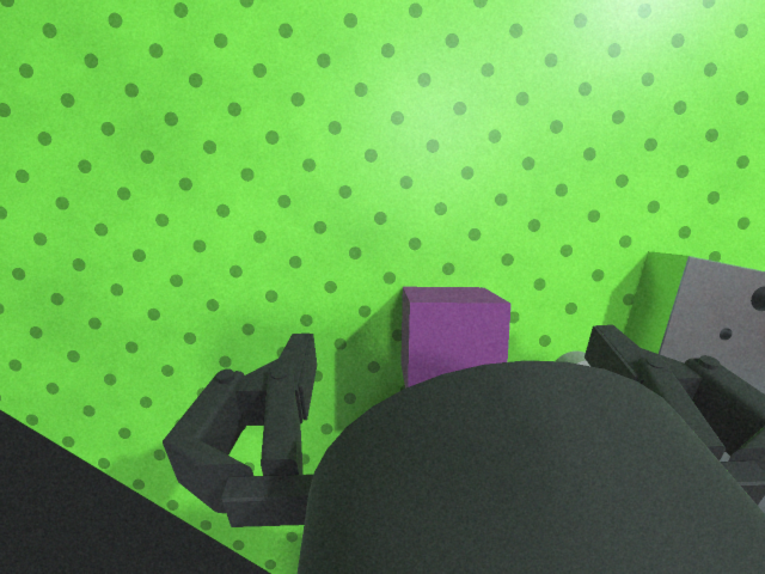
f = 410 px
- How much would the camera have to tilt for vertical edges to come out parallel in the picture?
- 81 deg
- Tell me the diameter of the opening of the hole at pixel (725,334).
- 0.6 cm
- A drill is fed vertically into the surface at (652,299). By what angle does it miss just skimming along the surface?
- 0 deg
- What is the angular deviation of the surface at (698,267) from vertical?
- 90 deg
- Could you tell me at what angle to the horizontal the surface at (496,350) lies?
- 0 deg
